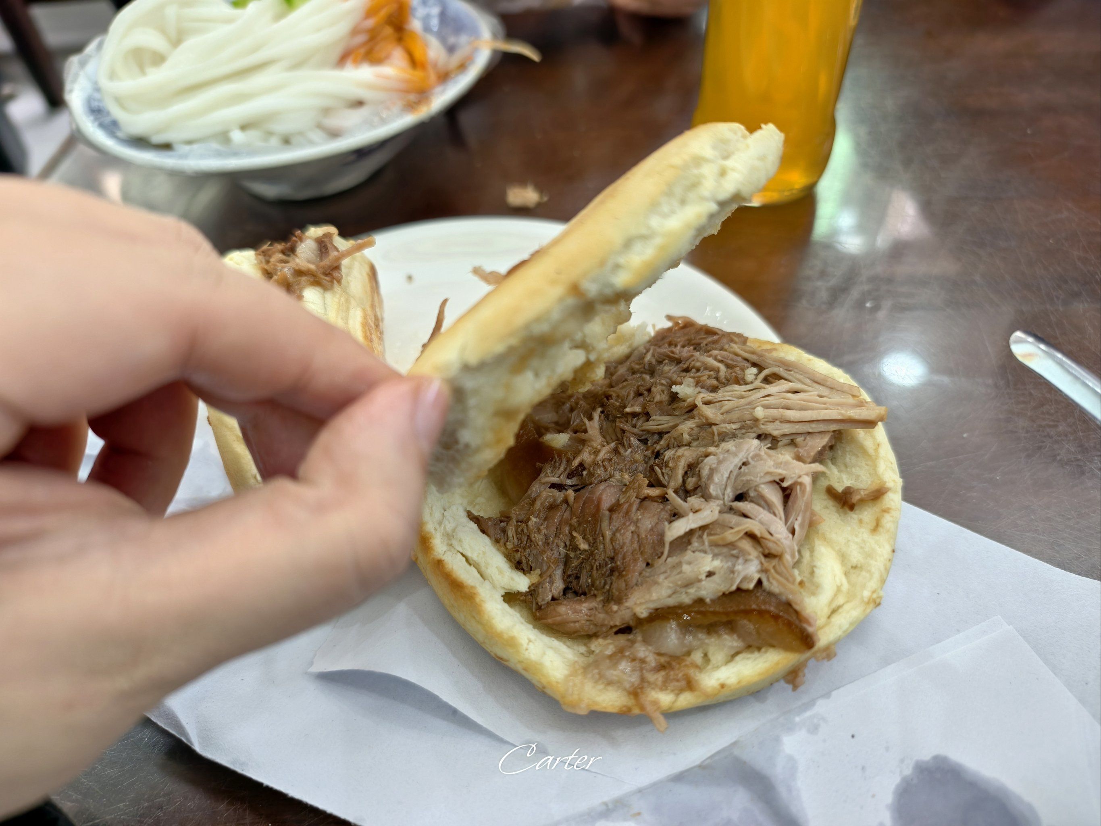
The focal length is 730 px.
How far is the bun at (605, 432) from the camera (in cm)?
16.3
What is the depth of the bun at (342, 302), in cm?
20.2
